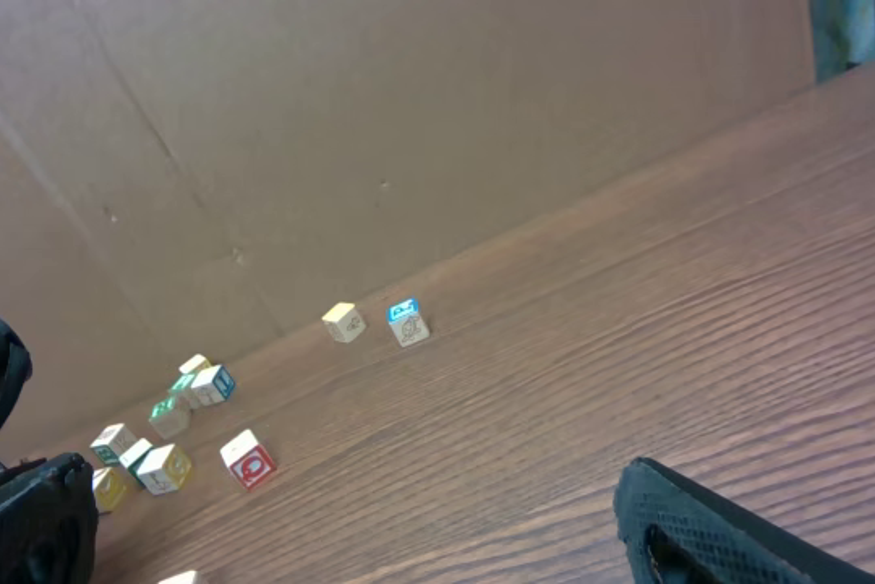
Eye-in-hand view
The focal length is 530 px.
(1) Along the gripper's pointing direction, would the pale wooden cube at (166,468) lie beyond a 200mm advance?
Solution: yes
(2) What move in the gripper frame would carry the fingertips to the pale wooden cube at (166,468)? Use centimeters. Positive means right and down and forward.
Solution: [-18.3, 26.8, 28.6]
